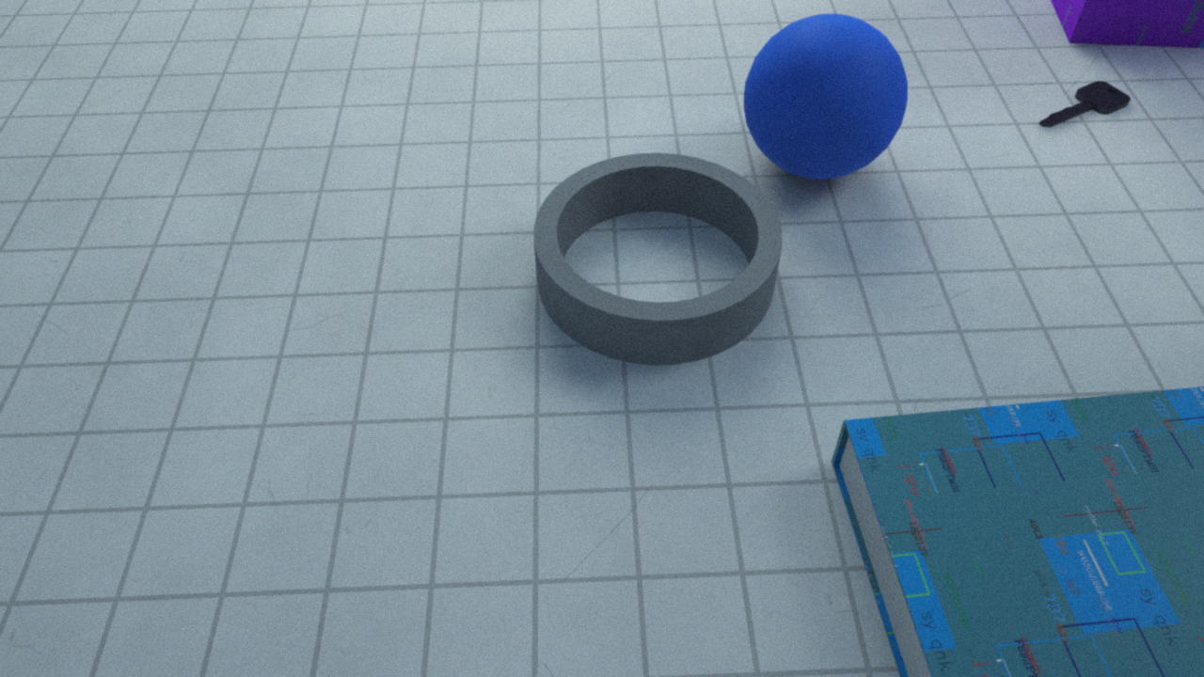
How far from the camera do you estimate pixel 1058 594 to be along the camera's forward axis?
257 mm

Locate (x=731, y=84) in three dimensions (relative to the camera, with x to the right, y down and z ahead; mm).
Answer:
(63, -124, 461)

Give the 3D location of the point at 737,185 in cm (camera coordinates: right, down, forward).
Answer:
(5.4, -6.0, 37.3)

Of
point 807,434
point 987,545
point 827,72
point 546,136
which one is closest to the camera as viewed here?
point 987,545

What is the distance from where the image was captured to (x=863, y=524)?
11.53 inches

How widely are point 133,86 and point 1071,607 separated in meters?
0.459

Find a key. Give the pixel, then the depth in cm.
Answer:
(1090, 100), 44.4 cm

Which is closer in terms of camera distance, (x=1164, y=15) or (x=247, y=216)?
(x=247, y=216)

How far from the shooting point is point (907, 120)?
1.443 ft

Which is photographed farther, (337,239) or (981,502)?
(337,239)

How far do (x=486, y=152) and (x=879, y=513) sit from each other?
244 millimetres

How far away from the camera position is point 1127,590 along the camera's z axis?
25.7 cm

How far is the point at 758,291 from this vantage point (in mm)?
337

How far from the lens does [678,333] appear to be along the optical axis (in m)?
0.331

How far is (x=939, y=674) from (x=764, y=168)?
0.238 metres

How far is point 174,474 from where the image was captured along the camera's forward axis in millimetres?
314

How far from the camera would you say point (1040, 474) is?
282mm

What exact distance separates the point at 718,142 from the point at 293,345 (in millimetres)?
207
